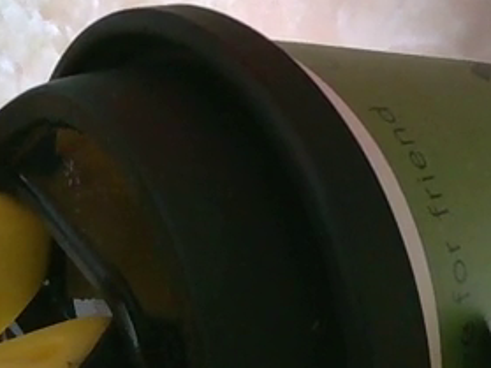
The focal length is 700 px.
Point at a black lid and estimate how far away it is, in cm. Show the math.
Pixel: (196, 176)
Endpoints: (121, 332), (384, 196)
Span in the image = √((384 − 121)² + (332 − 196)²) = 296 px
Physical span ≈ 3.5 cm
Distance = focal length × physical span / span in the image = 700 × 3.5 / 296 = 8.3 cm
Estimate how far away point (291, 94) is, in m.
0.08
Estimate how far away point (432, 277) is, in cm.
8.4
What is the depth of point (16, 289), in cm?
10.7
